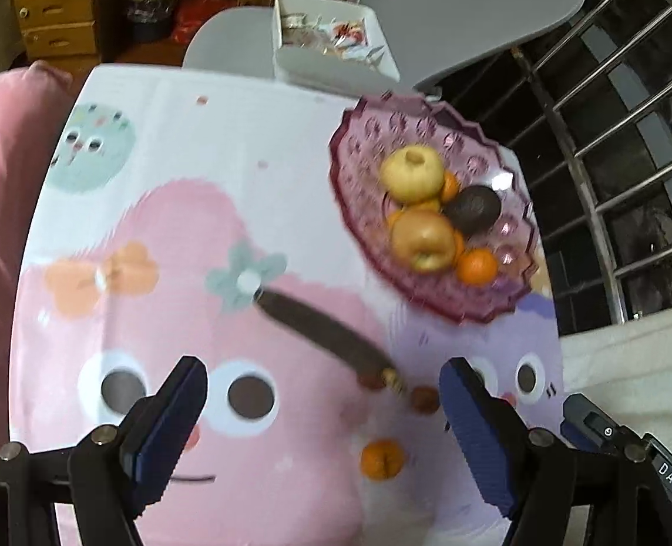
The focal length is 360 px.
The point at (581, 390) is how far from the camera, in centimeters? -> Approx. 42.0 centimeters.
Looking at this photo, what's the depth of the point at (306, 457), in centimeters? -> Approx. 29.7 centimeters.
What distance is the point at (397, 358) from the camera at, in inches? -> Approx. 14.2 inches.
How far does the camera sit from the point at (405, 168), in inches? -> Approx. 14.4 inches.
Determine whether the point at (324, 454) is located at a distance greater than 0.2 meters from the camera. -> Yes.
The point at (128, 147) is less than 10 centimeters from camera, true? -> No.
